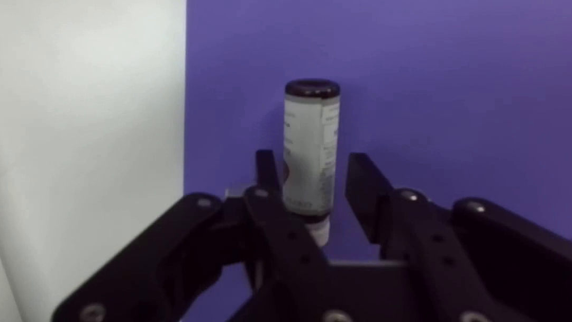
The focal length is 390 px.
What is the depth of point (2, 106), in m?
0.207
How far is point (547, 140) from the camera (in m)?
0.193
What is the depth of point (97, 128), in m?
0.206
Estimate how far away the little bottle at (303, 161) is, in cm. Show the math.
Actual size ≈ 2.3 cm
Opposite edges: (284, 161), (335, 163)
Size in pixels = sqrt((335 - 284)^2 + (163 - 161)^2) = 51 px
Distance = focal length * actual size / size in pixels = 390 * 2.3 / 51 = 17.6 cm
